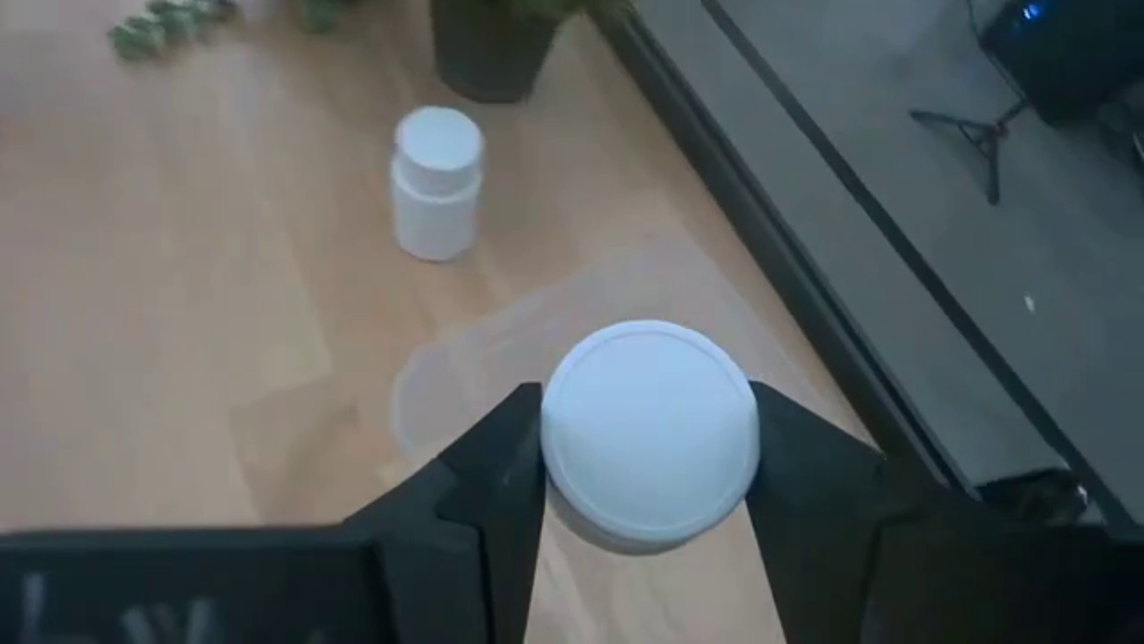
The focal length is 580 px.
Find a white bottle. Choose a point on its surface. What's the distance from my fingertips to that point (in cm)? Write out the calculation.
Where the fingertips would meet: at (628, 421), depth ~ 10.9 cm
White bottle: at (438, 151), depth ~ 24.6 cm
Ahead = object depth - fingertip depth = 24.6 - 10.9 = 13.7 cm
Right of the fingertips ~ -6.7 cm
Down from the fingertips ~ -9.1 cm
Distance = sqrt(ahead**2 + right**2 + down**2) = sqrt(13.7**2 + (-6.7)**2 + (-9.1)**2) = 17.8 cm
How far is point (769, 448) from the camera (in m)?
0.083
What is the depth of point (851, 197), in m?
1.708
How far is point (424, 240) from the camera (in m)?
0.285
